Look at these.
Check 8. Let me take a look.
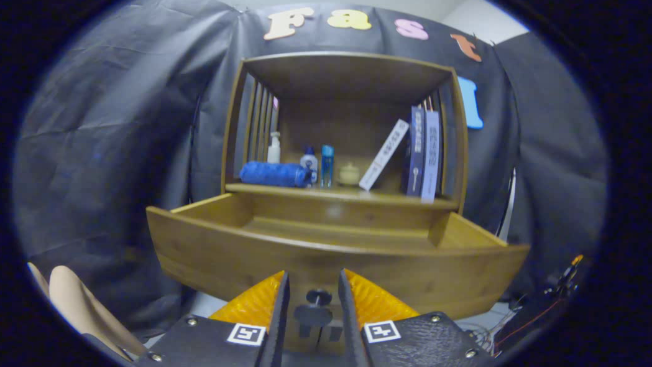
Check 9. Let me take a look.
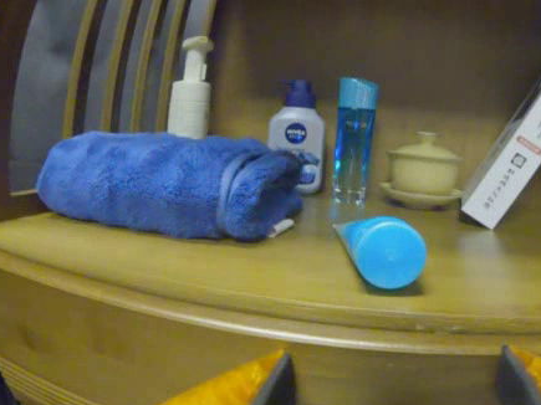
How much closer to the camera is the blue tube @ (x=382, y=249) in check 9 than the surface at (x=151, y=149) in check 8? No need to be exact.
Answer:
355 millimeters
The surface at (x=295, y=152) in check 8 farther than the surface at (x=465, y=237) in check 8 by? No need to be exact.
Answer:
464 millimeters
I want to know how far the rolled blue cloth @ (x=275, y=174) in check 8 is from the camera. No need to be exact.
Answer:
467 millimeters
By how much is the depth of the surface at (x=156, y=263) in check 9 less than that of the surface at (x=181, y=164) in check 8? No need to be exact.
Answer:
475 millimeters
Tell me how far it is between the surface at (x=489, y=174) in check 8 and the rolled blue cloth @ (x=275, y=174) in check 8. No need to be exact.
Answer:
893 millimeters
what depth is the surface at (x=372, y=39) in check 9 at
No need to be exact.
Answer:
451 millimeters
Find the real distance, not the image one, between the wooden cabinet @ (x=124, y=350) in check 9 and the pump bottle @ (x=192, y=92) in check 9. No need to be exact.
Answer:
330 millimeters
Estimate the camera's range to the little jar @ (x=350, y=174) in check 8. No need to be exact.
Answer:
627 millimeters
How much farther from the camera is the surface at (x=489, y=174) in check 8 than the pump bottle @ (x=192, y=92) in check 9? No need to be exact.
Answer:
276 millimeters
